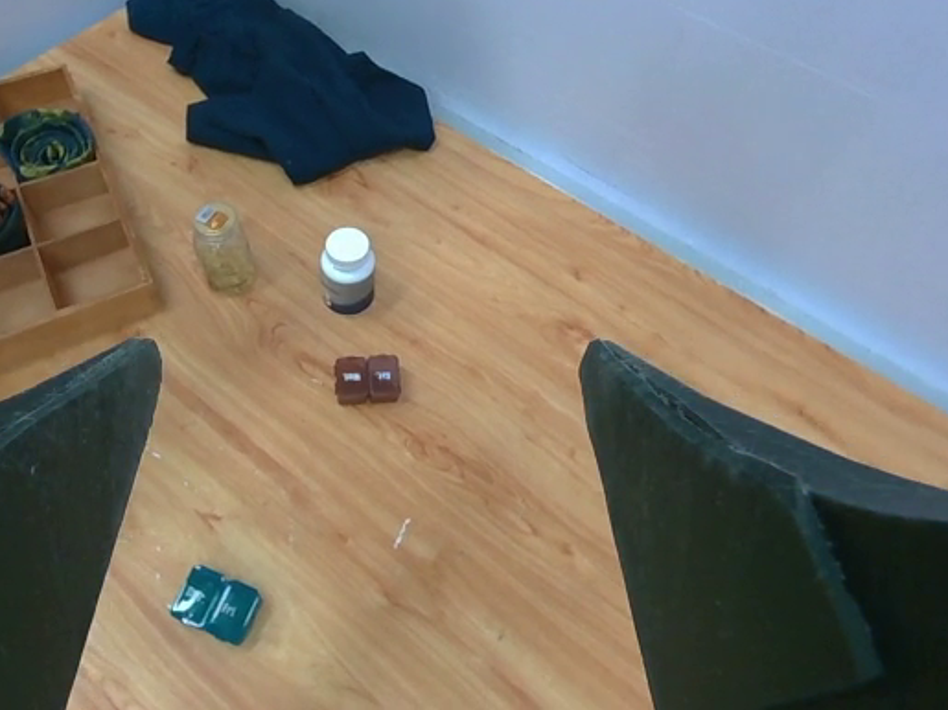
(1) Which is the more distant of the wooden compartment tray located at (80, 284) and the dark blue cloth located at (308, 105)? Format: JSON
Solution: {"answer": "dark blue cloth"}
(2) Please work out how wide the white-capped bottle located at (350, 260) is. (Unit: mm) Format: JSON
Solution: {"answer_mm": 49}
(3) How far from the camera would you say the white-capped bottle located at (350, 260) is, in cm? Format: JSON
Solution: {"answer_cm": 63.9}
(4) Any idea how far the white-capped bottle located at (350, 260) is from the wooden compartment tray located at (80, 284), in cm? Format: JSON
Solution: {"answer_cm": 28.1}
